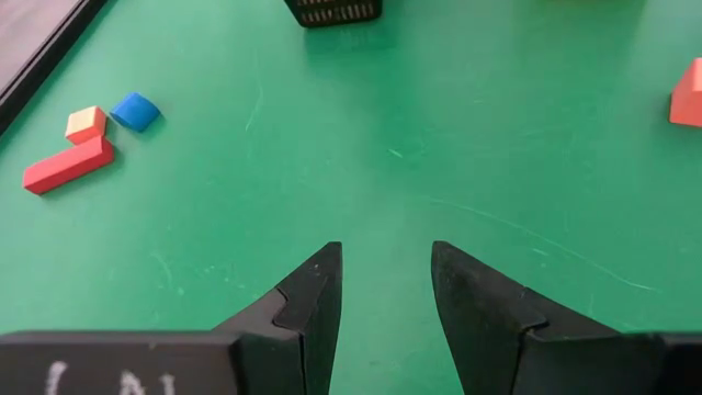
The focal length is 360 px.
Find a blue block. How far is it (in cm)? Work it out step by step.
Location: (135, 113)
Edges: (123, 101), (147, 125)
Apparent span = √((147 - 123)² + (125 - 101)²) = 34 px
Real span ≈ 3.1 cm
Distance = focal length · real span / apparent span = 360 · 3.1 / 34 = 32.8 cm
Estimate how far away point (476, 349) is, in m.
0.077
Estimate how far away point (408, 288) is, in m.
0.219
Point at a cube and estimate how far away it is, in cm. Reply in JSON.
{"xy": [86, 120], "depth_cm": 34.3}
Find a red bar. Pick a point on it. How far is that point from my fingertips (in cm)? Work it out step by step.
Where the fingertips would meet: pixel (386, 263), depth ≈ 11.0 cm
Red bar: pixel (86, 157), depth ≈ 31.6 cm
Forward = object depth - fingertip depth = 31.6 - 11.0 = 20.6 cm
Right of the fingertips ≈ -25.1 cm
Down from the fingertips ≈ -5.8 cm
Distance = √(forward² + right² + down²) = √(20.6² + (-25.1)² + (-5.8)²) = 33.0 cm
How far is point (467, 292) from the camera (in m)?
0.079
